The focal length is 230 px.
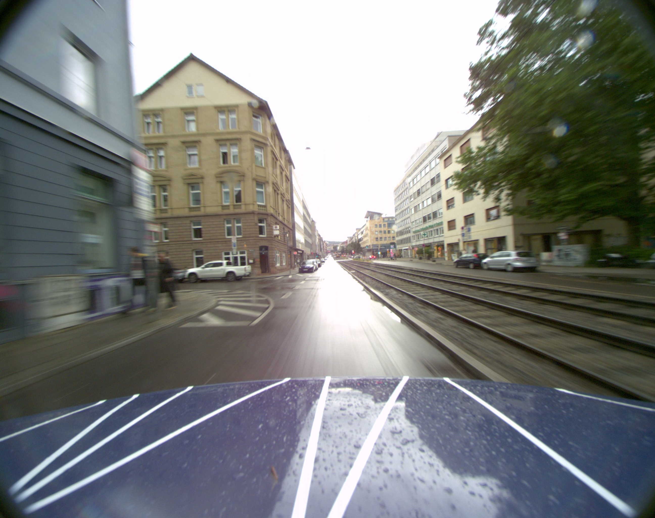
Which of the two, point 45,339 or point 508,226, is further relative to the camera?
point 508,226

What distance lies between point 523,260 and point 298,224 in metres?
34.2

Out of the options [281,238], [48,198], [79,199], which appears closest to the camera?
[48,198]

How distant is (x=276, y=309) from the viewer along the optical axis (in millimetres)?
8146

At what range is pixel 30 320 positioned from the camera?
15.2ft

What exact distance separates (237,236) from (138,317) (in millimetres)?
17917

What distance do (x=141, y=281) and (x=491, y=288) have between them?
1348 centimetres

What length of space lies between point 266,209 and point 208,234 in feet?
20.9

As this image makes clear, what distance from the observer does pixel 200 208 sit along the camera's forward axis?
2343cm

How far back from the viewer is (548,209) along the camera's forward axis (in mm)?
17177

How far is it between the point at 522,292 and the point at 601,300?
195cm

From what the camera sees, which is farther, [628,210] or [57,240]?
[628,210]

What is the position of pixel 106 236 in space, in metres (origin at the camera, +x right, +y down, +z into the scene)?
(-6.42, -0.72, 6.65)

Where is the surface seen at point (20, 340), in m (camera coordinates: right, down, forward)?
(-6.07, 1.54, 4.53)

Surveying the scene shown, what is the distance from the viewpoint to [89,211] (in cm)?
658

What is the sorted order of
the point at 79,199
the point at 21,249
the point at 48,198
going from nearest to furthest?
the point at 21,249 → the point at 48,198 → the point at 79,199

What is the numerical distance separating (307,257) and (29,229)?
53.1 m

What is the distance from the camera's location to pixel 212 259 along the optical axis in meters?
23.5

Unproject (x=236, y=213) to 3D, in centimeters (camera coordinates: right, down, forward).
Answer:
(-932, -485, 2325)

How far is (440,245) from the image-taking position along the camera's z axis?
41.3 m

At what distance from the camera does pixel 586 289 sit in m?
9.49

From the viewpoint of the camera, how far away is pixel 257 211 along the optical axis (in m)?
23.5
